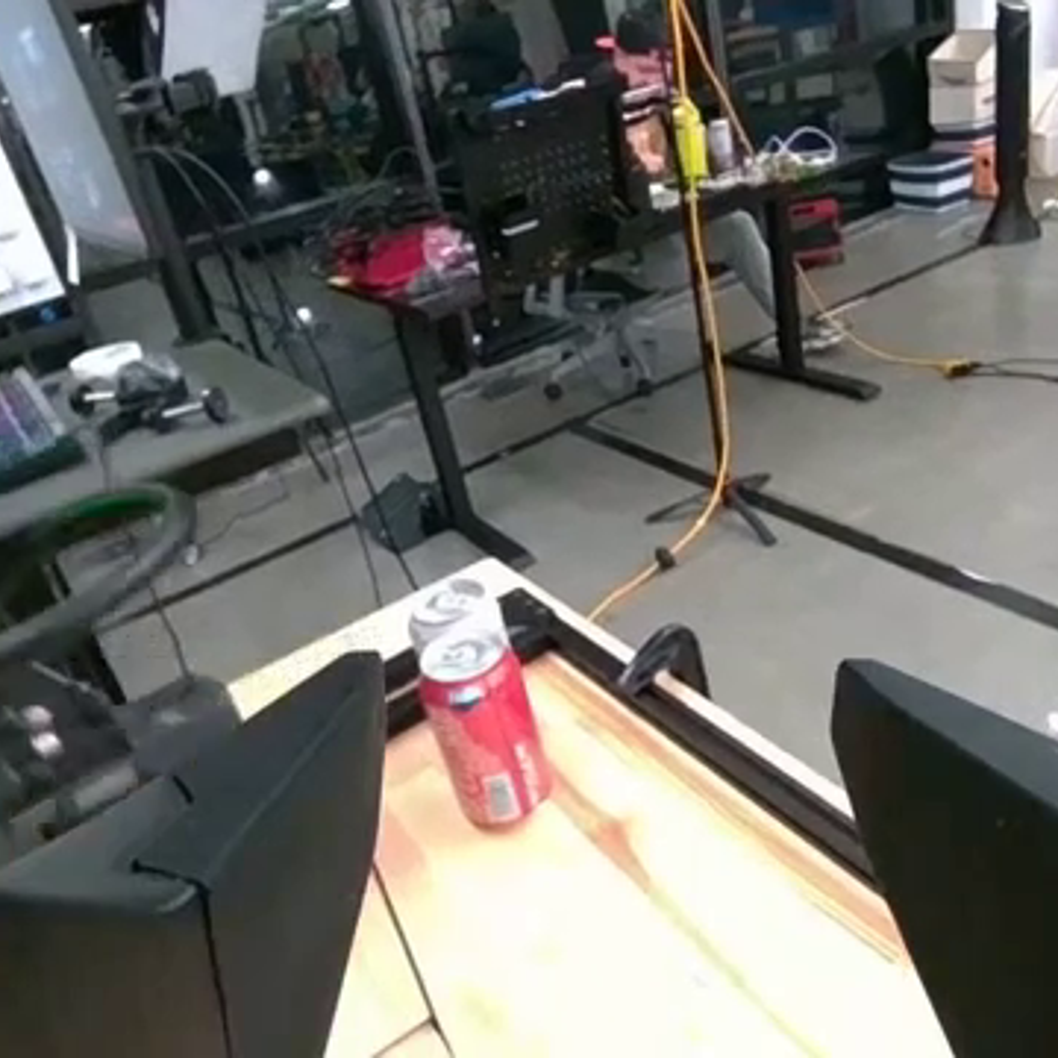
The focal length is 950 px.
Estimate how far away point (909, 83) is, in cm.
523.2
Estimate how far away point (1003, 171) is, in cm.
453.4
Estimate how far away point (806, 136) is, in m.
3.265
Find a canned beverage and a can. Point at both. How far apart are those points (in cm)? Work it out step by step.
Canned beverage: at (477, 706), depth ≈ 58.3 cm
Can: at (718, 127), depth ≈ 313.8 cm
Difference across the image ≈ 156.3 cm
Depth difference = 313.8 − 58.3 = 255.5 cm
Distance = √(difference across the image² + depth difference²) = √(156.3² + 255.5²) = 299.5 cm
